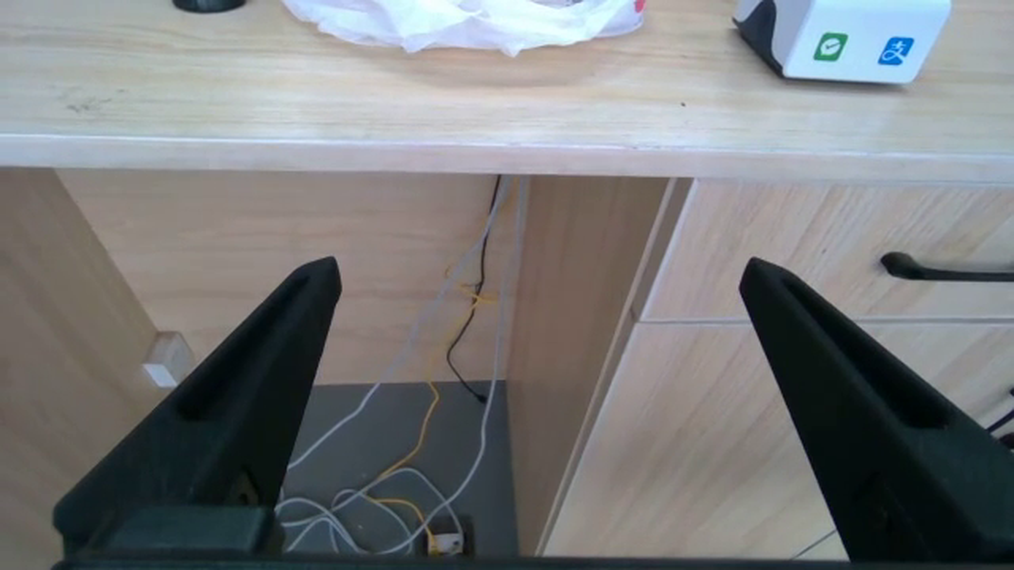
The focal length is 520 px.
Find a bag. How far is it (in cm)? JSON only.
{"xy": [509, 26], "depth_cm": 30.7}
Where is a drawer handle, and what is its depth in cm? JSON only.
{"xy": [899, 262], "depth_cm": 36.0}
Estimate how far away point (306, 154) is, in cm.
27.7
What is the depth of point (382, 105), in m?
0.30
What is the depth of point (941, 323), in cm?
46.0
